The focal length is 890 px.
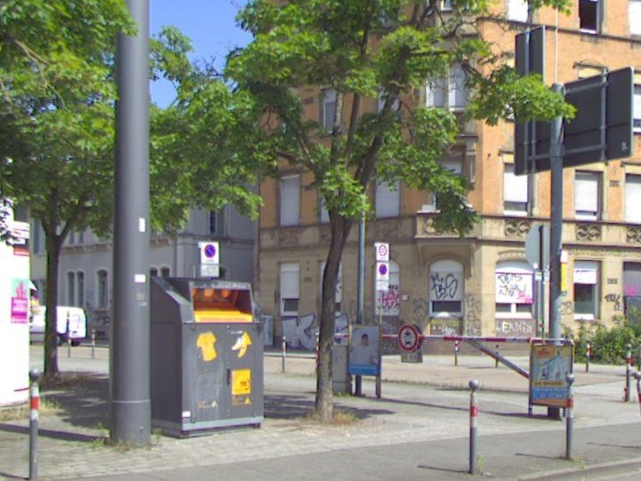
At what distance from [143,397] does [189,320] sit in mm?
1028

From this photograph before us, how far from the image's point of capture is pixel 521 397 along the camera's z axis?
15.9 meters

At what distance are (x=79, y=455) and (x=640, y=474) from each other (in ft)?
18.8

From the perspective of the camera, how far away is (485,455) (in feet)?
31.0

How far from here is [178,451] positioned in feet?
30.3

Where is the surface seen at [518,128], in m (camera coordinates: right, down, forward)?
(3.19, -1.72, 14.63)

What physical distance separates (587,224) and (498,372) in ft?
41.9

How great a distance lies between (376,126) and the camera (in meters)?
11.8

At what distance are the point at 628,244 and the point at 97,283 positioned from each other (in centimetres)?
2679

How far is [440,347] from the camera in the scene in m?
32.0

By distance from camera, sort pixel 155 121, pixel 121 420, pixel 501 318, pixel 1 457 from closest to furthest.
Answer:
pixel 1 457 → pixel 121 420 → pixel 155 121 → pixel 501 318

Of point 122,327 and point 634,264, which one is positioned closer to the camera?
point 122,327

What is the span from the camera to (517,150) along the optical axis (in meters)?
14.6

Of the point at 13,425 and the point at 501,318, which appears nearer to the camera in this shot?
the point at 13,425

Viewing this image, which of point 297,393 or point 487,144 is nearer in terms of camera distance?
point 297,393

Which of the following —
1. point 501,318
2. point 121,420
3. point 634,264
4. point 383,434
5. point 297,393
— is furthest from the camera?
point 634,264

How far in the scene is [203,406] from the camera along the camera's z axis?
10170mm

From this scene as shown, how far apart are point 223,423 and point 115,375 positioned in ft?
4.98

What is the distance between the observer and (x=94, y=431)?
32.1 feet

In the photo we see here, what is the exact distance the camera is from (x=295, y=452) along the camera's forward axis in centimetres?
935

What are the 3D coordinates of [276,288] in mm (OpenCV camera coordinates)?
(-1863, 1946, 37408)

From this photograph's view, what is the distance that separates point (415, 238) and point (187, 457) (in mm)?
24078

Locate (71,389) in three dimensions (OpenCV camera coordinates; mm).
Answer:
(-4348, 2515, 15499)
